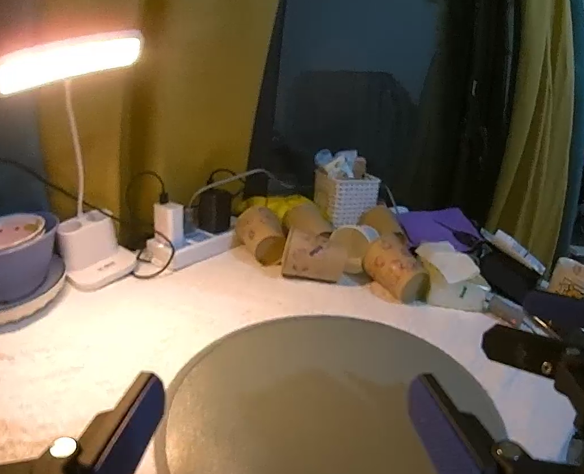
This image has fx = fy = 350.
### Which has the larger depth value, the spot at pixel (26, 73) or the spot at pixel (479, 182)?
the spot at pixel (479, 182)

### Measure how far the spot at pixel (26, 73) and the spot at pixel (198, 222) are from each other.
14.6 inches

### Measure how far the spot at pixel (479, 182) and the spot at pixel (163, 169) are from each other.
41.4 inches

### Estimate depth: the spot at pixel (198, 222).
22.0 inches

